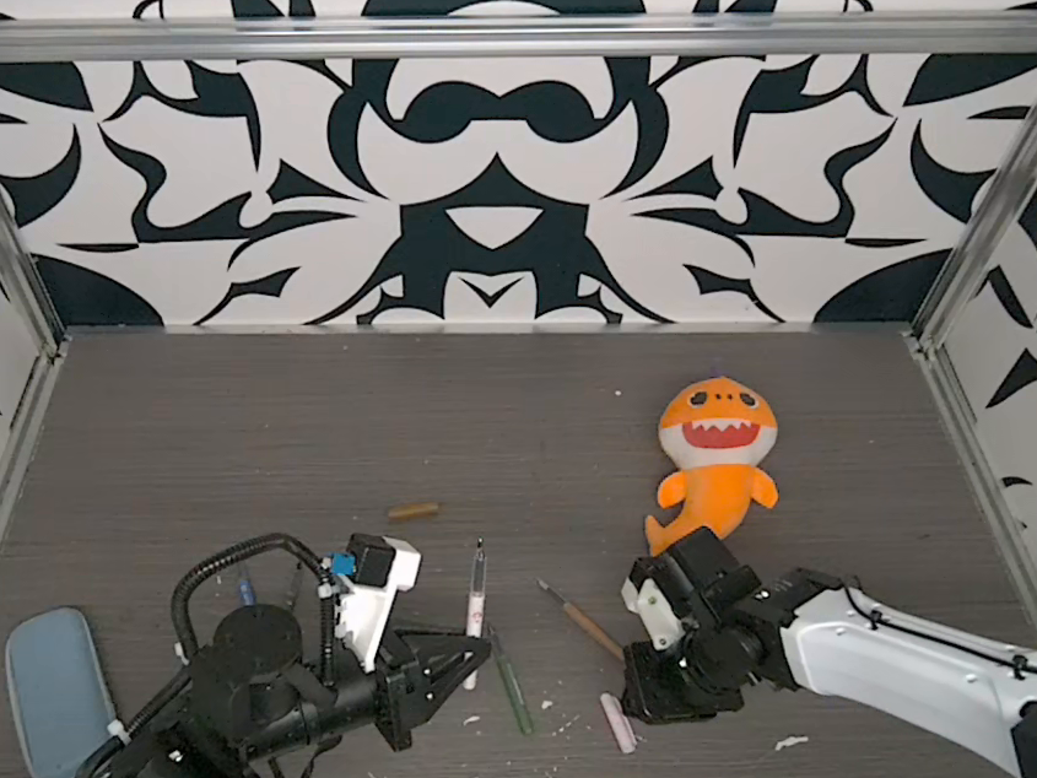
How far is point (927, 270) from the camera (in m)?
1.224
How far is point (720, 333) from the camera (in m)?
1.254
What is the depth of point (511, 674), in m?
0.928
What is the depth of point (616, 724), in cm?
89.3
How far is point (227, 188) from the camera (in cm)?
112.8
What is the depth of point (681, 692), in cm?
78.4
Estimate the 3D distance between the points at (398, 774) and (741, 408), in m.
0.539
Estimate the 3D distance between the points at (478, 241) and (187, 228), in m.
0.366
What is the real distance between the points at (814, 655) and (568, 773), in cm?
33.3
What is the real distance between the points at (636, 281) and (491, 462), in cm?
34.4
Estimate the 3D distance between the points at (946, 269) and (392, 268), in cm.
72.6
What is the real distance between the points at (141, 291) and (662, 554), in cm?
82.7
